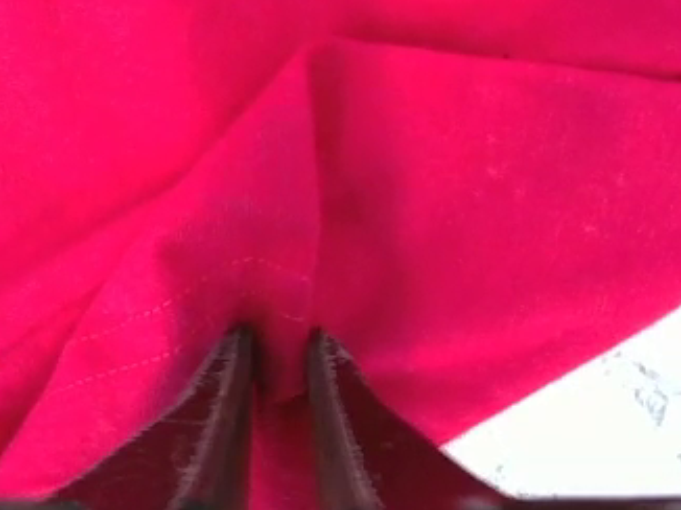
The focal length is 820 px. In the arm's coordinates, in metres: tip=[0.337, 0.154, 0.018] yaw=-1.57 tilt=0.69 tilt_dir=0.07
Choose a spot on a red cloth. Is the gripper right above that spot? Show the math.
Red cloth: at (36, 80)
Spot straight below the gripper: (280, 354)
Error right in the picture ≈ -0.042 m
Error up in the picture ≈ 0.050 m
Picture right, in the arm's axes = (cos(yaw), sin(yaw)) = (cos(-1.57), sin(-1.57)) = (0.001, -1.000)
Picture up, in the arm's axes = (-sin(yaw), cos(yaw)) = (1.000, 0.001)
Move = error right × picture right + error up × picture up = -0.042 × (0.001, -1.000) + 0.050 × (1.000, 0.001) = (0.050, 0.042) m
Target = tip + move = (0.337, 0.154) + (0.050, 0.042) = (0.387, 0.196) m
Distance to move = √(0.050² + 0.042²) = 0.065 m
Lined up (within 0.02 m)? 0.065 ≥ 0.02, so no
